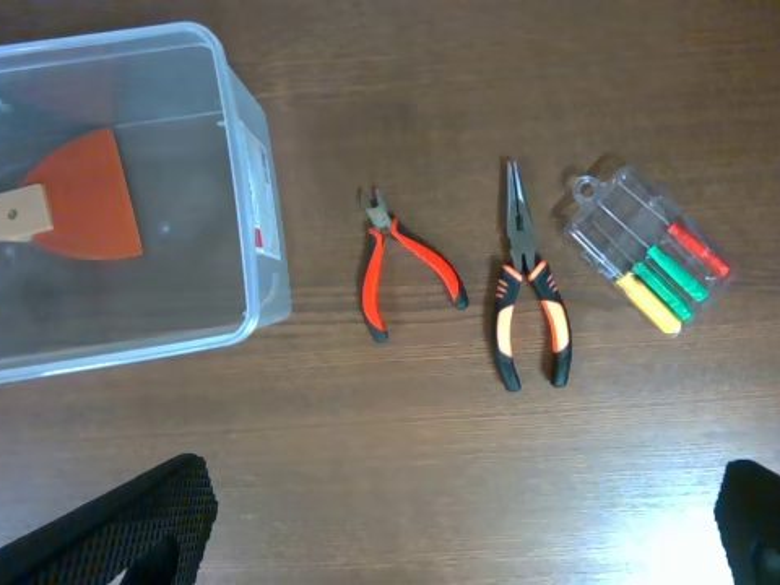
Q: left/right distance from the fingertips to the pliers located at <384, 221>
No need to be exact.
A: Left 6 centimetres.
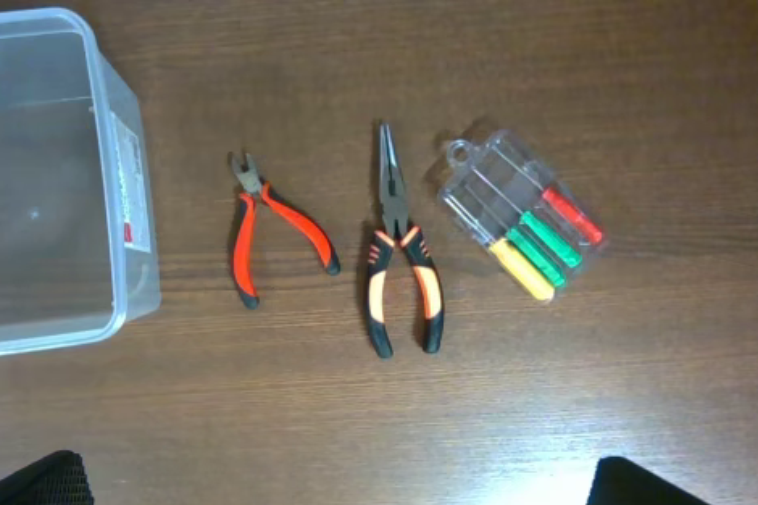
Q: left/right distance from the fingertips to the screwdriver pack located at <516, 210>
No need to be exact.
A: Right 13 centimetres.
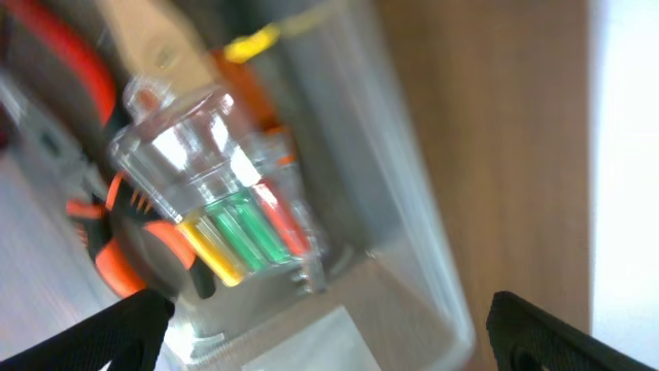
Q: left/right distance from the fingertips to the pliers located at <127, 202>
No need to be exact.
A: Left 11 centimetres.
